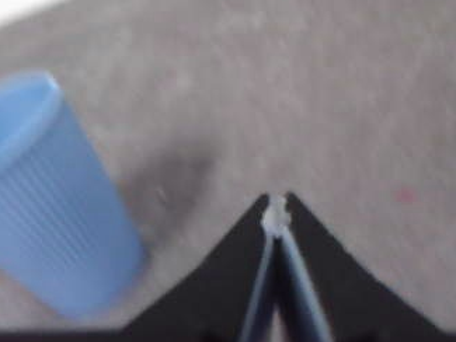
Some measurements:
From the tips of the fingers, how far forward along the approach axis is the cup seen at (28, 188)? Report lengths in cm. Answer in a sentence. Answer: The approach depth from the fingertips to the cup seen at (28, 188) is about 13.2 cm.
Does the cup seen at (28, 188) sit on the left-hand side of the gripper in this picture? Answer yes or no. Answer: Yes.
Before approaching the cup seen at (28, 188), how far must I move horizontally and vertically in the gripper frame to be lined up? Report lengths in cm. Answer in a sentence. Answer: In gripper coordinates, pointing the fingers straight at the cup seen at (28, 188) calls for a shift of 11.0 cm to the left and 7.2 cm down.
